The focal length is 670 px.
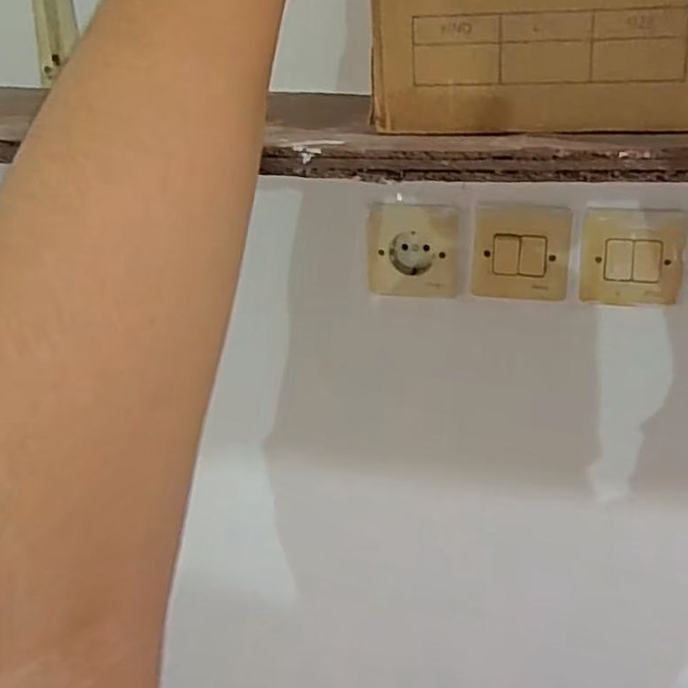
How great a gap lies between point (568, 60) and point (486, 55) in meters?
0.030

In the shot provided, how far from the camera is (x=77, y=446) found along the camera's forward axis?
161 millimetres

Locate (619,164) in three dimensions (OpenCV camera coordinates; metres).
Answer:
(0.082, -0.054, 0.187)

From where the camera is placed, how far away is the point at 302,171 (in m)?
0.217

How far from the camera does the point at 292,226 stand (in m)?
0.585

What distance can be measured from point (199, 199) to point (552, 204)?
39.1 cm

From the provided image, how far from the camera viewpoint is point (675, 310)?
1.692 feet

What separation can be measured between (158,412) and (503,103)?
16.1cm

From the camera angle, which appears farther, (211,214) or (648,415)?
(648,415)

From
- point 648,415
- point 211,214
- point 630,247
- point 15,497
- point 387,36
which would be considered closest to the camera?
point 15,497

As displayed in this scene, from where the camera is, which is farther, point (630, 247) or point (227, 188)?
point (630, 247)

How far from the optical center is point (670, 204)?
0.480 m

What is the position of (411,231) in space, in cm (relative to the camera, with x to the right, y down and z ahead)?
(5.7, -9.6, 55.0)

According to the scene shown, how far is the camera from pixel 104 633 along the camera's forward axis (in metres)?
0.174

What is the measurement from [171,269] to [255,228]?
0.412 m

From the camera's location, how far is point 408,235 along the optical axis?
1.817ft

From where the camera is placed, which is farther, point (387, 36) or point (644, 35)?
point (387, 36)

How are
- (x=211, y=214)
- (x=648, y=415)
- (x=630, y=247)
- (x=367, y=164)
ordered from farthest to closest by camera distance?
1. (x=648, y=415)
2. (x=630, y=247)
3. (x=367, y=164)
4. (x=211, y=214)

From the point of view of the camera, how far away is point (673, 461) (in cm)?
58.6

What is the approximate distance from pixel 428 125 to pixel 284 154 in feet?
0.212

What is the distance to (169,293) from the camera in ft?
0.571

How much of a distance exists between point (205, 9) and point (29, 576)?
14.0 centimetres

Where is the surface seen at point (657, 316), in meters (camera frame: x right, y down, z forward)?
(0.257, -0.024, 0.524)
